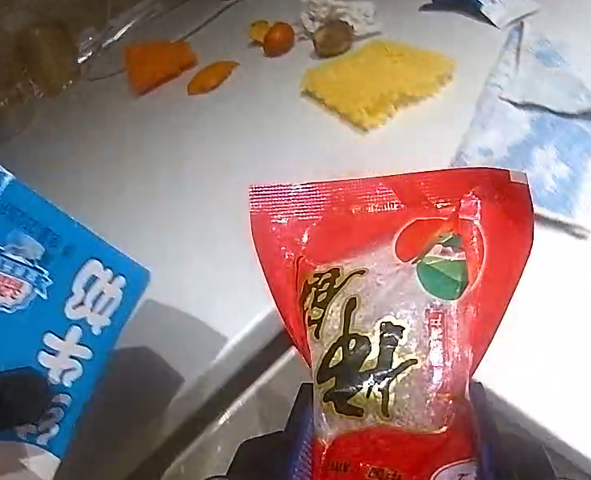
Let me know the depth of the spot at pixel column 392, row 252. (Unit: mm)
127 mm.

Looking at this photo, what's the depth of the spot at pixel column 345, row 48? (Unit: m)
0.418 m.

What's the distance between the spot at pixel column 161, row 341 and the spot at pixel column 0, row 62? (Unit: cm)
53.5 cm.

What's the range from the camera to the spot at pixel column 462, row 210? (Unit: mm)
125 mm.

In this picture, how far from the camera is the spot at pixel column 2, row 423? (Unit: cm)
12.5 cm.

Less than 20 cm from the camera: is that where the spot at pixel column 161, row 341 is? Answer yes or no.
No.

